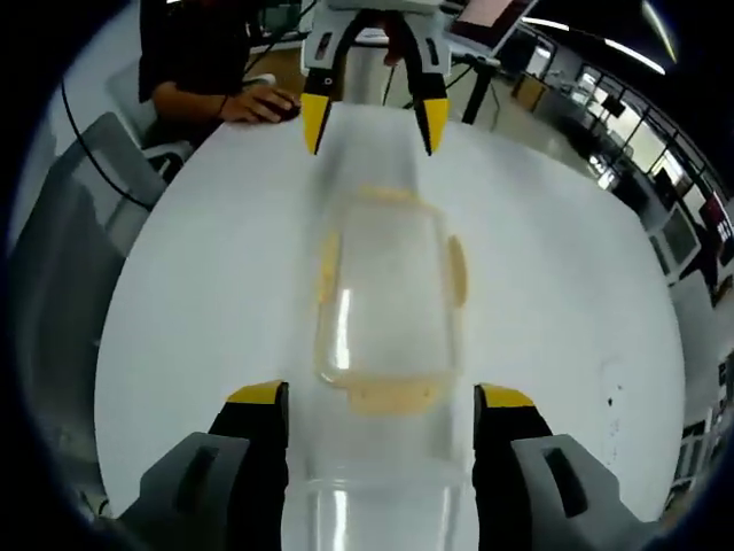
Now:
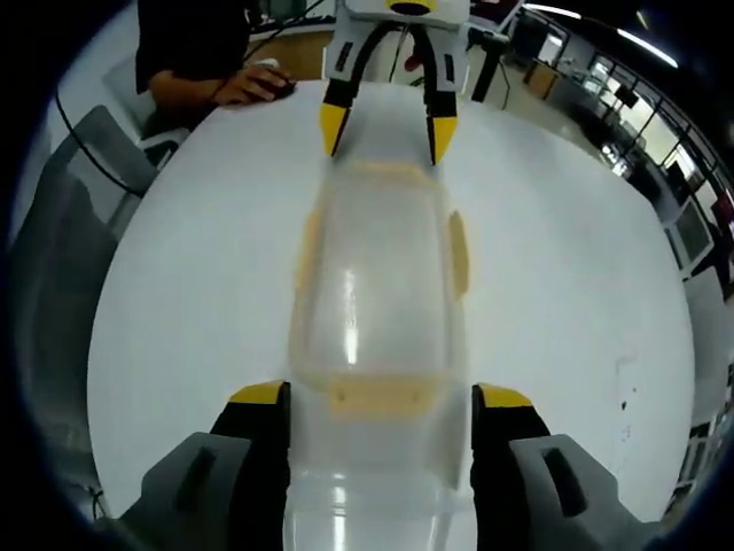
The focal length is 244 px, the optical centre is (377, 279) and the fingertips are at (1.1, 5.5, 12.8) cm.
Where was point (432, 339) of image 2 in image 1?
[436, 342]
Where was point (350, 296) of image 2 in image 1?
[358, 303]
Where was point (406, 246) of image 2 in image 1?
[409, 258]
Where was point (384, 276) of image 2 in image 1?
[390, 286]
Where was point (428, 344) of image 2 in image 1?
[432, 347]
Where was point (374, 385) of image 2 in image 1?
[386, 383]
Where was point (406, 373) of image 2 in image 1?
[413, 372]
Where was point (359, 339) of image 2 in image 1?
[369, 342]
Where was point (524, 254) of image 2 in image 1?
[514, 267]
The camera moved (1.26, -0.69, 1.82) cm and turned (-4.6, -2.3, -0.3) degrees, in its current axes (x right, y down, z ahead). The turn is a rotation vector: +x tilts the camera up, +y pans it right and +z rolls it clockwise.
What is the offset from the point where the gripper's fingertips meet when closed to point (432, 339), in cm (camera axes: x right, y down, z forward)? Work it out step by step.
Match in image 1: (436, 342)
Lens distortion: too large to triangulate
Estimated depth ~ 15.3 cm
Right of the camera ~ 3.7 cm
Down from the camera ~ 3.9 cm
From the fingertips = (right, down, depth) - fingertips = (3.7, 3.9, 15.3) - (1.1, 5.5, 12.8) = (2.6, -1.6, 2.5) cm
If I closed now, would that point be between the fingertips? no
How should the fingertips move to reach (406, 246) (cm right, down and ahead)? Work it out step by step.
Match in image 1: (409, 258)
Lens distortion: too large to triangulate
Estimated depth ~ 18.0 cm
Right of the camera = (x - centre x) * depth / focal length = (406 - 377) * 18.0 / 244 = 2.1 cm
Down from the camera = (y - centre y) * depth / focal length = (246 - 279) * 18.0 / 244 = -2.4 cm
From the fingertips = (right, down, depth) - fingertips = (2.1, -2.4, 18.0) - (1.1, 5.5, 12.8) = (1.0, -7.9, 5.2) cm
If I closed now, would that point be between the fingertips? no
